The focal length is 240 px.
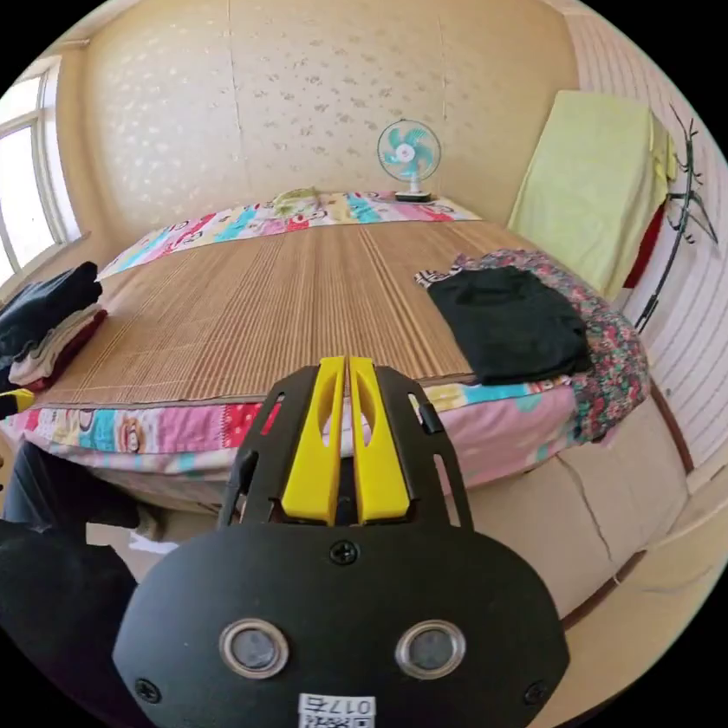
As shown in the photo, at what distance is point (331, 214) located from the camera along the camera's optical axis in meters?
1.14

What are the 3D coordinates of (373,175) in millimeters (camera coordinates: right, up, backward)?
(94, 1396, -1498)

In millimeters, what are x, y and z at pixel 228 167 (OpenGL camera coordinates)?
(-959, 1447, -1256)

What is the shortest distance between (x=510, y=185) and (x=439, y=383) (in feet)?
7.61

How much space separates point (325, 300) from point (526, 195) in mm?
2320

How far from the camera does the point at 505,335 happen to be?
41.3 cm

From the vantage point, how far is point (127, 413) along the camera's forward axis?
314mm

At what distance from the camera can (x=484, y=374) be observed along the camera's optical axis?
368 millimetres

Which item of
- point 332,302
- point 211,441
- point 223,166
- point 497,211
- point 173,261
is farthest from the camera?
point 497,211

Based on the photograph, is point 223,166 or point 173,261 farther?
point 223,166

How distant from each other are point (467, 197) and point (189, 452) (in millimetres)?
2337

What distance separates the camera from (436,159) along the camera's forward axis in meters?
1.15

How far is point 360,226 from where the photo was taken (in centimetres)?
97.8

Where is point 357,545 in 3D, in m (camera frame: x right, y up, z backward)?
(-0.001, -0.041, -0.046)

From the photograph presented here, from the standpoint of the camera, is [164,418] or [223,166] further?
[223,166]

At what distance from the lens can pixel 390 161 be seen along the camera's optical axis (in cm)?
125.5

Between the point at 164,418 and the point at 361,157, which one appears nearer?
the point at 164,418

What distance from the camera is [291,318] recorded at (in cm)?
49.7

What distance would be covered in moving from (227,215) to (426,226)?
133.8cm

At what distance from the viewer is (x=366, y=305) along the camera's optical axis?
536 mm

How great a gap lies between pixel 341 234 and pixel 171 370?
798mm

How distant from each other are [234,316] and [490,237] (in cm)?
103.6

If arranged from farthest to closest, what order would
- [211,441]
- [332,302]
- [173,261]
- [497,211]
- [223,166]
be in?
[497,211], [223,166], [173,261], [332,302], [211,441]
